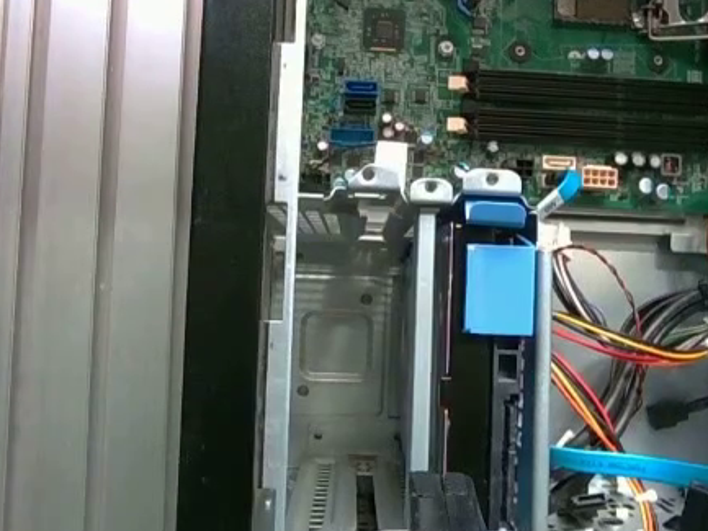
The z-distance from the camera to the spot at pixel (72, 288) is 14 in.
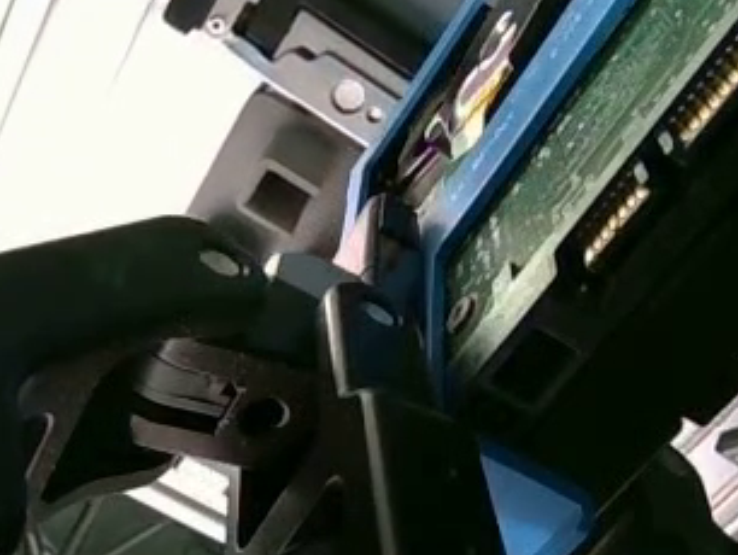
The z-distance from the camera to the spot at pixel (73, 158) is 19 in.
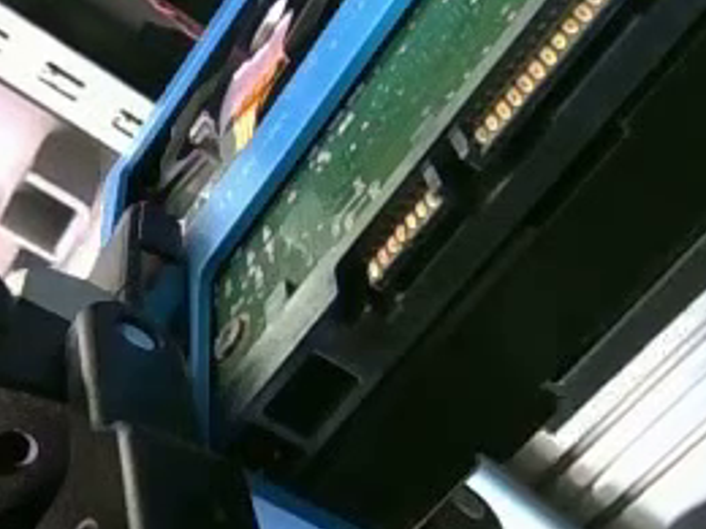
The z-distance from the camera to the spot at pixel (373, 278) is 5 in.
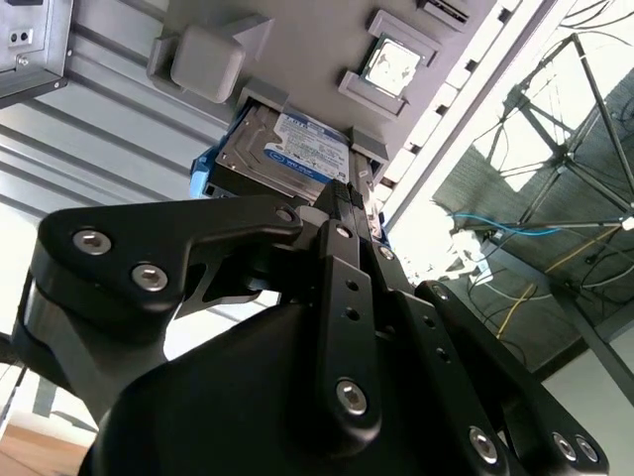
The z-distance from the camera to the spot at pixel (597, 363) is 59 in.
